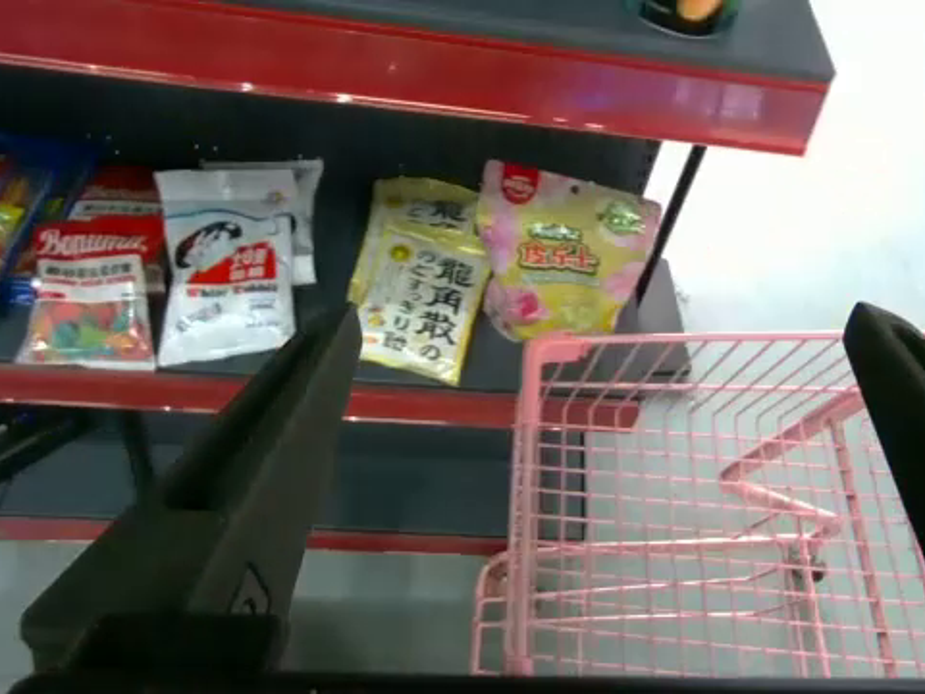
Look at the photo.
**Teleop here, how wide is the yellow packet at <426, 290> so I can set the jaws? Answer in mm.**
About 122 mm.

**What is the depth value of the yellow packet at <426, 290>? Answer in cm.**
About 71.6 cm.

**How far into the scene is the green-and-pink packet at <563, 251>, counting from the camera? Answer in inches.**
About 24.6 in.

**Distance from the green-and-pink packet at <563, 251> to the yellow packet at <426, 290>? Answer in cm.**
About 18.0 cm.

